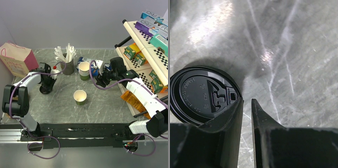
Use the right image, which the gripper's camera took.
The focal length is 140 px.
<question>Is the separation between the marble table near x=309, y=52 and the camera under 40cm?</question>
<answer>yes</answer>
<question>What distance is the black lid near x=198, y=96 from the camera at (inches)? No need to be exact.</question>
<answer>The black lid near x=198, y=96 sits about 7in away.</answer>
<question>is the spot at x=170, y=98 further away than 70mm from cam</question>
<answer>yes</answer>
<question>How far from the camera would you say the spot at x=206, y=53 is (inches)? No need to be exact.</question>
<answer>Roughly 6in.</answer>
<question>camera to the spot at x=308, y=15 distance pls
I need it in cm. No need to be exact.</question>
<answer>14cm from the camera.</answer>
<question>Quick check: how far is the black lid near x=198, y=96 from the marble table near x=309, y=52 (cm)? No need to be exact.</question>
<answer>14cm or so.</answer>
